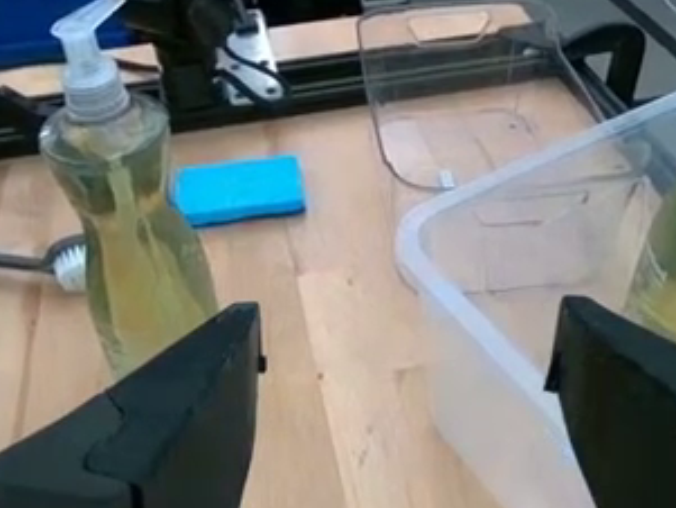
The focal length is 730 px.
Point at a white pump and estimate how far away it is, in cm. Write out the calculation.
Position in the image: (95, 95)
Endpoints: (88, 6), (93, 120)
Size in pixels = √((93 − 88)² + (120 − 6)²) = 114 px
Real size ≈ 5.2 cm
Depth = focal length × real size ÷ size in pixels = 730 × 5.2 ÷ 114 = 33.3 cm
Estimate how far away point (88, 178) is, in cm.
34.1
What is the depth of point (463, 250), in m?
0.404
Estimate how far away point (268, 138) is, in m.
0.677
